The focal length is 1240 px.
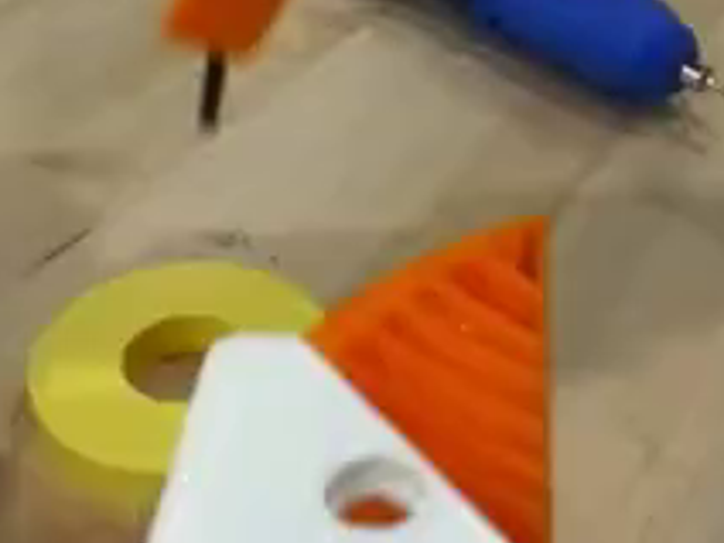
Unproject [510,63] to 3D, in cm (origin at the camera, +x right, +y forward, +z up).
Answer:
(6.6, 54.3, 9.2)

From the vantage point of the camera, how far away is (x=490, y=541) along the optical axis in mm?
130

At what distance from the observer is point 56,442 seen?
361mm

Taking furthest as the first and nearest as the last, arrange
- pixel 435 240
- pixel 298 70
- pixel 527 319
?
pixel 298 70
pixel 435 240
pixel 527 319

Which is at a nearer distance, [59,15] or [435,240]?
[435,240]

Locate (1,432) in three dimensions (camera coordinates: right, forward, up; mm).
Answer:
(-103, 382, -46)

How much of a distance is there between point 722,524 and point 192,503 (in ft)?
0.823

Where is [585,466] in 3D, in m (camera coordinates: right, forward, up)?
(0.066, 0.366, -0.057)

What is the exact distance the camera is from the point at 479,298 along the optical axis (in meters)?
0.170

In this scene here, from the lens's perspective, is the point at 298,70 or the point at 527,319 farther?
the point at 298,70

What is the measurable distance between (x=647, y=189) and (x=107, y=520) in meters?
0.234

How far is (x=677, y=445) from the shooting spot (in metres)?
0.372

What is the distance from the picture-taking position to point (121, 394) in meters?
0.372

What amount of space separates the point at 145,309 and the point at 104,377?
3.0 centimetres

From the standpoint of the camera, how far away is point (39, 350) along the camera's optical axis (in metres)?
0.385

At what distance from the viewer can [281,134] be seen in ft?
1.645

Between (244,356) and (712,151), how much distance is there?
375 millimetres

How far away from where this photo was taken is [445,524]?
0.433ft

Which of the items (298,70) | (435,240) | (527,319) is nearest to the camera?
(527,319)

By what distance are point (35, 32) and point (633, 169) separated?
27.0cm

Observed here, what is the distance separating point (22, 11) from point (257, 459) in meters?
0.481

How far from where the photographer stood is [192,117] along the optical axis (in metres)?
0.510
